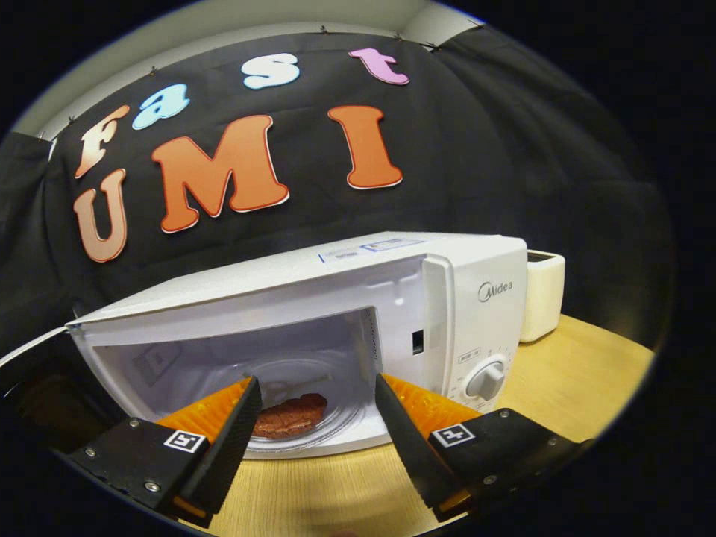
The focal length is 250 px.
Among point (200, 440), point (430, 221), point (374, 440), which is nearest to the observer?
point (200, 440)

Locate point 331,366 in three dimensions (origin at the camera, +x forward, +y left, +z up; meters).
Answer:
(0.324, 0.034, -0.165)

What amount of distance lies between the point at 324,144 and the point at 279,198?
204mm

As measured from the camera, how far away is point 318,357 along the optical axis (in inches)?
13.86

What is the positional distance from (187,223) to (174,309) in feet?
1.640

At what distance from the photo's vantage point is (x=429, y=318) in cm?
14.9

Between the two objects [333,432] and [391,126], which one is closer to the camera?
[333,432]

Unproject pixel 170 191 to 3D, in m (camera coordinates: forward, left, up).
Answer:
(0.450, 0.477, 0.241)

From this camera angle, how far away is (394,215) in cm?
60.6

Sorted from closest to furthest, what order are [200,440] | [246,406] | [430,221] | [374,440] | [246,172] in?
[200,440]
[246,406]
[374,440]
[246,172]
[430,221]

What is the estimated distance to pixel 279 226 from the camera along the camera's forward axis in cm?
53.9

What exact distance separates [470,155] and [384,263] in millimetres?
764

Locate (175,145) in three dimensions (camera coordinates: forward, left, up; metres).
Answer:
(0.429, 0.480, 0.405)

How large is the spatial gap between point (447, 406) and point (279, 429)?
0.671ft

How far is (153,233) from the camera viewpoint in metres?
0.455

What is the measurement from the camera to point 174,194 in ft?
1.492

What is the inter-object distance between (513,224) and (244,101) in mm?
980

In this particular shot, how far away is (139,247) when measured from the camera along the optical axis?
44.7 centimetres

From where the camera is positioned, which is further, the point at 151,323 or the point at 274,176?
the point at 274,176

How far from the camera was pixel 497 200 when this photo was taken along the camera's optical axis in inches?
27.35

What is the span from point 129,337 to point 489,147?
1050 mm

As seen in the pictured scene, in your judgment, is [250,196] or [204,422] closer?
[204,422]

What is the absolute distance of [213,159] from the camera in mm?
470
